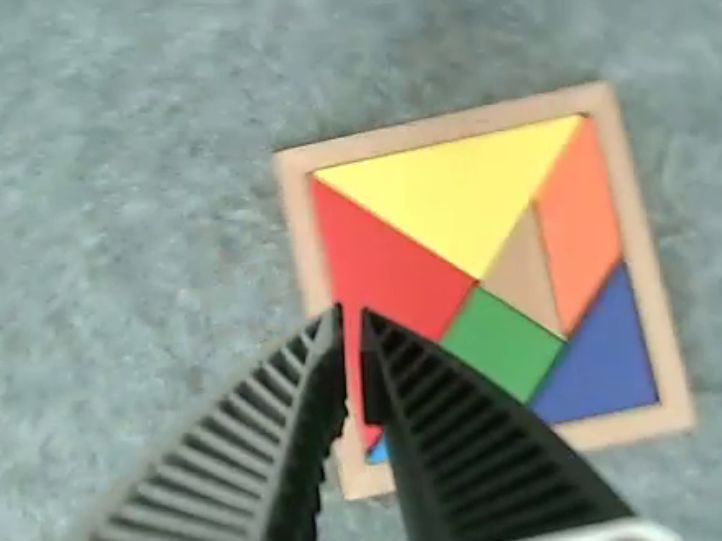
- the depth at the tan triangle at pixel (525,282), in cm? No need to be exact. Say it as you would aloud.
- Twenty-four centimetres.
- the depth at the yellow triangle at pixel (447,189), in cm? No need to be exact. Say it as you would aloud.
- Twenty-four centimetres.
- does the camera sit more than 10 centimetres from the blue triangle at pixel (604,361)
True or false?
- True.
- How far does the point at (327,215) lie from the point of view of this shot, in cm? No need to be exact. Say it as you would aloud.
- Twenty-four centimetres.
